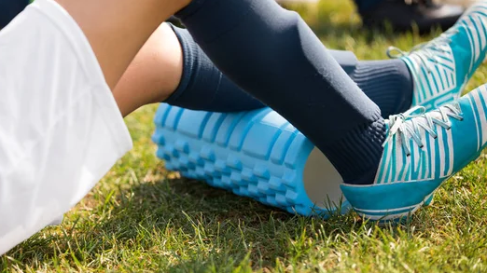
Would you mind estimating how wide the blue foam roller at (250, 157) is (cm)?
about 12.7 cm
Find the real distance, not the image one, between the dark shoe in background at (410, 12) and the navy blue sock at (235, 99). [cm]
about 89.2 cm
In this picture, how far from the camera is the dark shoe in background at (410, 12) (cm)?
about 224.7 cm
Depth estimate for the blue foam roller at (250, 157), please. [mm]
about 1465 mm
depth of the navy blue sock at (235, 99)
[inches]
about 58.5 in
